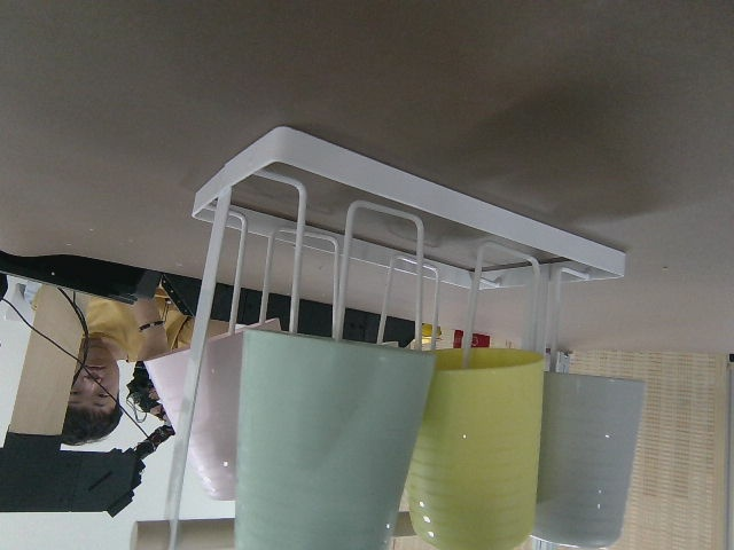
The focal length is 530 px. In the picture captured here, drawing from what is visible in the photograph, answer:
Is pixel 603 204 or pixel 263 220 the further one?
pixel 263 220

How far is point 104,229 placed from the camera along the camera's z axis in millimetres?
447

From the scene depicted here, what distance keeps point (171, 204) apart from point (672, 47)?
29.0 cm

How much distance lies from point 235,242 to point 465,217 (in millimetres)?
233

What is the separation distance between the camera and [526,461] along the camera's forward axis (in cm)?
22.9

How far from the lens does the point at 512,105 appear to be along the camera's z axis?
0.562 feet

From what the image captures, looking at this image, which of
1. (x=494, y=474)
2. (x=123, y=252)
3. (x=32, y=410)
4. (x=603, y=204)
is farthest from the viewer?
(x=32, y=410)

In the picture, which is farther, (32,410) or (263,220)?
(32,410)

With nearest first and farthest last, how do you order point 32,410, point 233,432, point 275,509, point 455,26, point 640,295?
point 455,26
point 275,509
point 233,432
point 640,295
point 32,410

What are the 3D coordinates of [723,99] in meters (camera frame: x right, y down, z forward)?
(0.102, -0.052, 0.153)

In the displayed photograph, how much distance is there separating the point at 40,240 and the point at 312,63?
46.5 centimetres

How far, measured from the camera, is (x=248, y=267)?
536mm

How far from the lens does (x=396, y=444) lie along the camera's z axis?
184 millimetres

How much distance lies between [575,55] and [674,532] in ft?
4.573

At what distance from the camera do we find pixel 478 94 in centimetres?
16.8

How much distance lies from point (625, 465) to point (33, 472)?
45.30 inches

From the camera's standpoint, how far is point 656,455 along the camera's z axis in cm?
126.2

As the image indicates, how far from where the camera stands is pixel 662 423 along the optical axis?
1268 mm

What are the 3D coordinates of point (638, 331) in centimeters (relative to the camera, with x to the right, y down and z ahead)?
(31.9, 6.3, 62.8)

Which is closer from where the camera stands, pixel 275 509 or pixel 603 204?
pixel 275 509

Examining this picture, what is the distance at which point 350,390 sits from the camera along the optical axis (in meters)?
0.174

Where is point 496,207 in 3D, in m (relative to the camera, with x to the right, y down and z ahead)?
(0.063, -0.035, 0.262)

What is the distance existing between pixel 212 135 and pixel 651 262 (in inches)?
10.55
